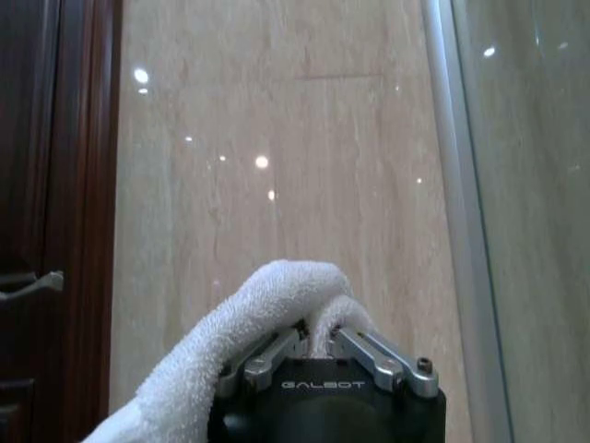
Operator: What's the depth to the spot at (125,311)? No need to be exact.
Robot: 16 inches.
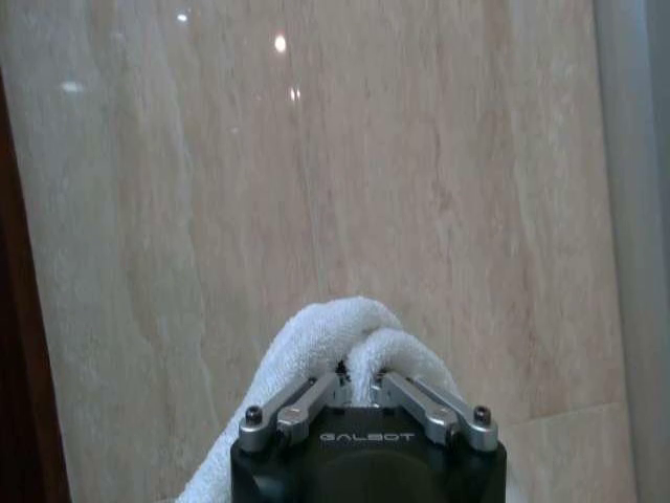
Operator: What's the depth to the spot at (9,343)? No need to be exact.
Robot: 11 inches.
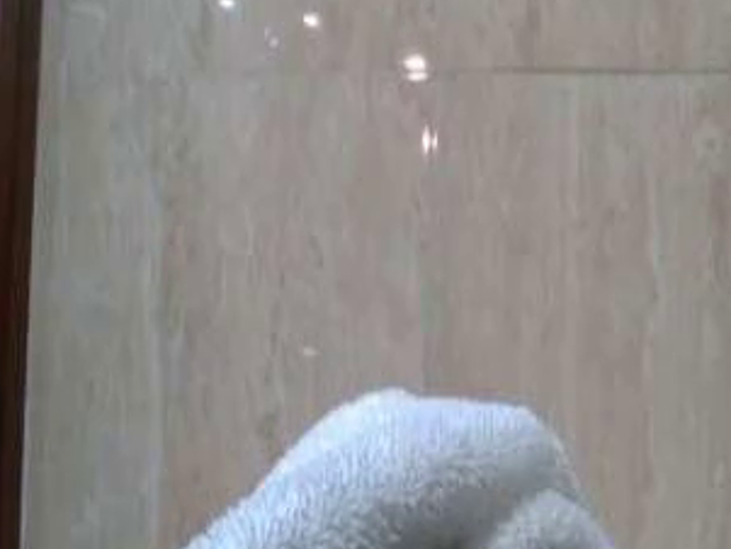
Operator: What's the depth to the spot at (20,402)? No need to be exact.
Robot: 18 inches.
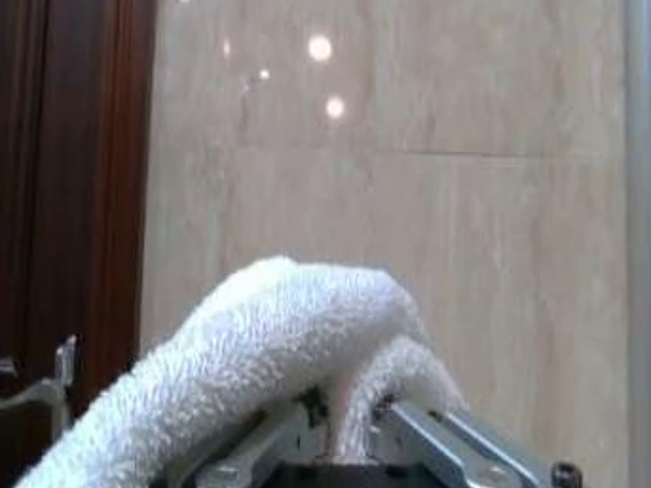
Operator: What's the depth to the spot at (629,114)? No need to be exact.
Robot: 24 inches.
